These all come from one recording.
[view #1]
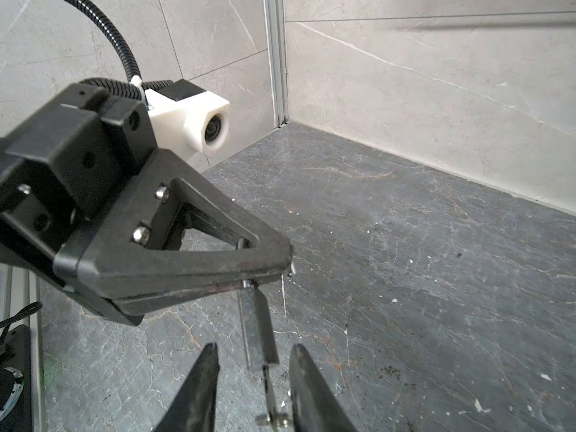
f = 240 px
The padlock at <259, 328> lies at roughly 0.09m from the camera.
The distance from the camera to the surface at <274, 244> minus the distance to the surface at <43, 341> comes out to -0.20m.
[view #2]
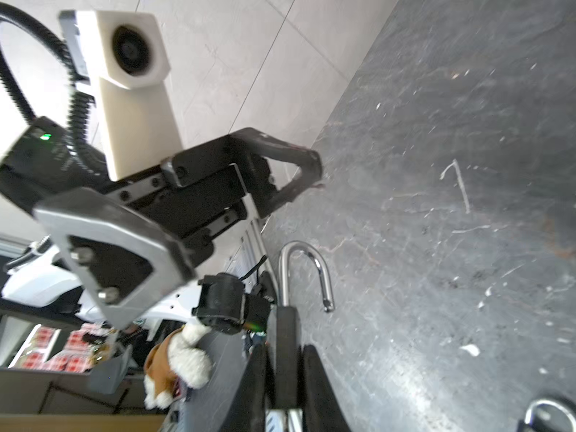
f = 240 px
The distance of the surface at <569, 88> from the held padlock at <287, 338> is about 0.34m.
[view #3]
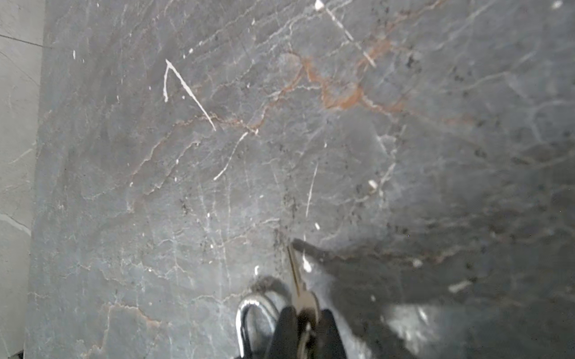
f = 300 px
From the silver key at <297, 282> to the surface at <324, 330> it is 0.03m.
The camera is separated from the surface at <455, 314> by 0.08m.
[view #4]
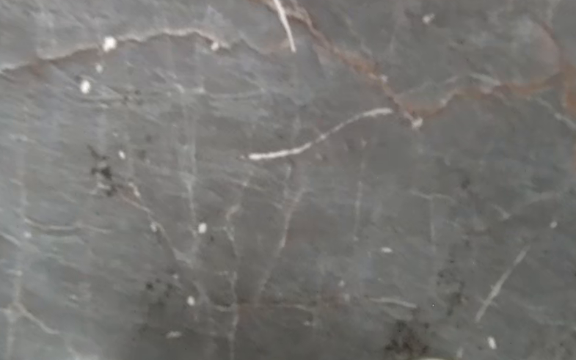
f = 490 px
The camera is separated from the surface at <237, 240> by 0.11m.
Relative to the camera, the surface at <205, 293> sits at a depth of 0.11m.
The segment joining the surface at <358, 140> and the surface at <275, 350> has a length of 0.05m.
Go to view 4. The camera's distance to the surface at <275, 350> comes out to 0.11m.
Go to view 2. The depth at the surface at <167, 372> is 0.63m.
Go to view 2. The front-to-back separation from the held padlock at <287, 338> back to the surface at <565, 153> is 0.14m.
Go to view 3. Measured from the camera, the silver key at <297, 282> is 0.12m away.
